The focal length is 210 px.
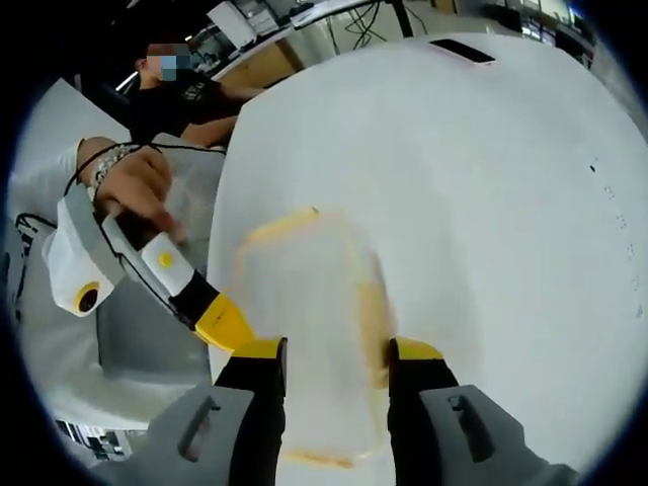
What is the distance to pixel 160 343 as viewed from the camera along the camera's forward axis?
0.200 meters

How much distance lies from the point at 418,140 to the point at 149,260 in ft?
0.885

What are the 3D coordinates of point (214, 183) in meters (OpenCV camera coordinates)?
(-0.242, -0.130, 0.382)

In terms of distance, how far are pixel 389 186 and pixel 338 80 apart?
11.49 inches

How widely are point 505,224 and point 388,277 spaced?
0.413ft

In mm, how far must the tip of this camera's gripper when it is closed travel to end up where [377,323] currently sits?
55

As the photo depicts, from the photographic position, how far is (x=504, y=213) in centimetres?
15.3

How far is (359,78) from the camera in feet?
0.996

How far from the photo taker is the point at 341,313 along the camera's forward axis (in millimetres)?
190

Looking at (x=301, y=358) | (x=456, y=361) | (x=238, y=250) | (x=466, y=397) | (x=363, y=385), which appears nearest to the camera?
(x=466, y=397)

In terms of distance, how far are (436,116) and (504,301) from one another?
22.8cm

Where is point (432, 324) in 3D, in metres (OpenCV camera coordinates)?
(0.084, 0.064, 0.155)

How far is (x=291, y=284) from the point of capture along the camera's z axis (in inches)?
8.73

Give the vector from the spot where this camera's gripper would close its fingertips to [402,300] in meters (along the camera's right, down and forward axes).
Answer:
(0.049, -0.010, 0.044)

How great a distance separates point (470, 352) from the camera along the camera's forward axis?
0.133 m

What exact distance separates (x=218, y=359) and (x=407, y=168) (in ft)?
1.099

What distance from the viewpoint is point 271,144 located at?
1.070 ft

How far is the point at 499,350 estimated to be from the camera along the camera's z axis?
12.2cm

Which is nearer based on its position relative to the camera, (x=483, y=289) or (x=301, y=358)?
(x=483, y=289)

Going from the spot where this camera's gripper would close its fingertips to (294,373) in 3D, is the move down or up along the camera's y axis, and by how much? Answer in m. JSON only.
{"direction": "down", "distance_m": 0.073}

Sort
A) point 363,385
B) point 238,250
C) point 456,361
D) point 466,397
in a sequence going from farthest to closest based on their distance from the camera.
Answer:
point 238,250
point 363,385
point 456,361
point 466,397

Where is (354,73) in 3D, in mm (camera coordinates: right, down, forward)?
(46, -341, 318)

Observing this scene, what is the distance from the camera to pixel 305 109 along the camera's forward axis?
0.325 metres

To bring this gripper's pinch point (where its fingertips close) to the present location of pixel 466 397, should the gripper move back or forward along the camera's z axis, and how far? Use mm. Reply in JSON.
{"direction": "back", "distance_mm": 80}

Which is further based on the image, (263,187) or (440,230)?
(263,187)

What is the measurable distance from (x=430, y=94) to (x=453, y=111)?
0.172 ft

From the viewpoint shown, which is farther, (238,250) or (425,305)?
(238,250)
